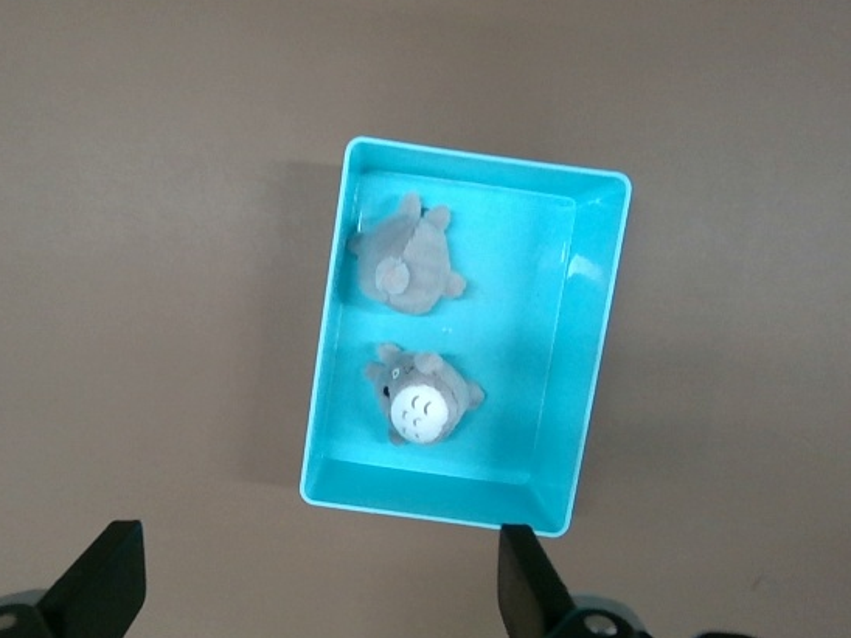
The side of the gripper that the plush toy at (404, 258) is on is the right.
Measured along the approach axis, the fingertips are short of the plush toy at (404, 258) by 0.381 m.
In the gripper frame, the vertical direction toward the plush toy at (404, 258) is up.
